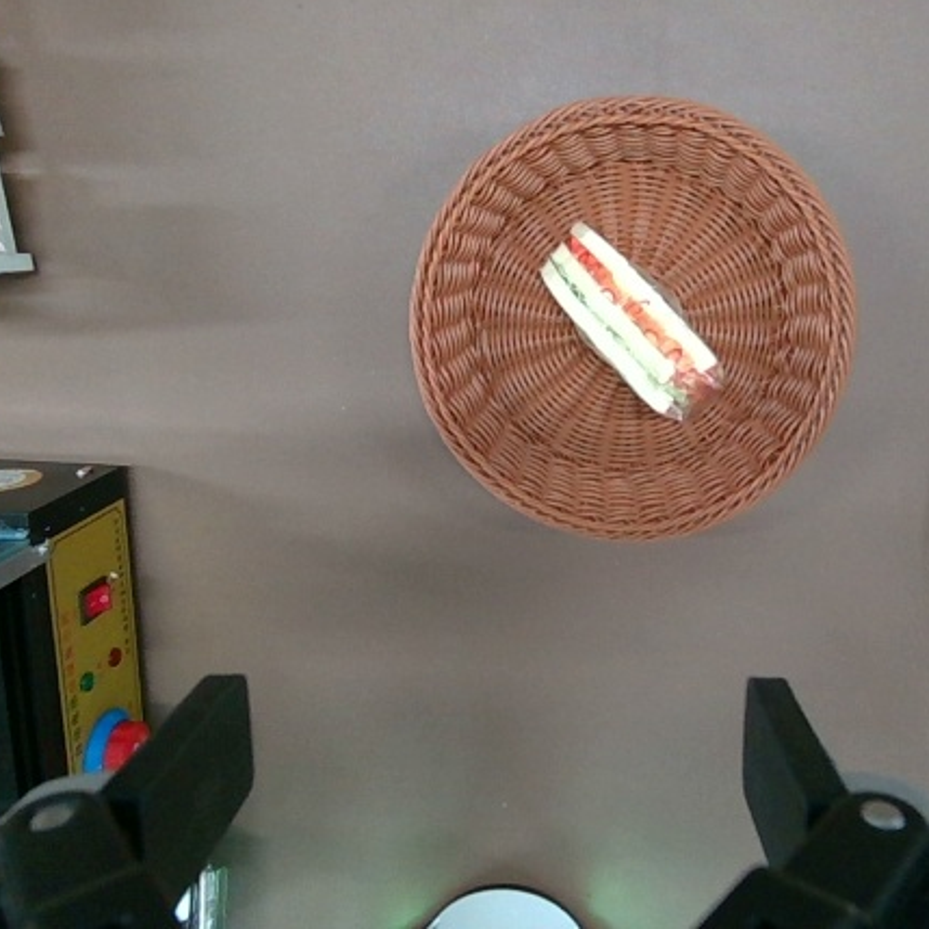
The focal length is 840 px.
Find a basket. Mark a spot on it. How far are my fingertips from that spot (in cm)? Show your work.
Where the fingertips would meet: at (504, 689), depth ≈ 16.3 cm
Basket: at (687, 191), depth ≈ 57.7 cm
Forward = object depth - fingertip depth = 57.7 - 16.3 = 41.4 cm
Right of the fingertips ≈ 9.5 cm
Down from the fingertips ≈ -21.0 cm
Total distance = √(forward² + right² + down²) = √(41.4² + 9.5² + (-21.0)²) = 47.4 cm
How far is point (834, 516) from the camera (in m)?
0.635
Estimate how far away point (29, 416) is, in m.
0.644
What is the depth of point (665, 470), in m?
0.613
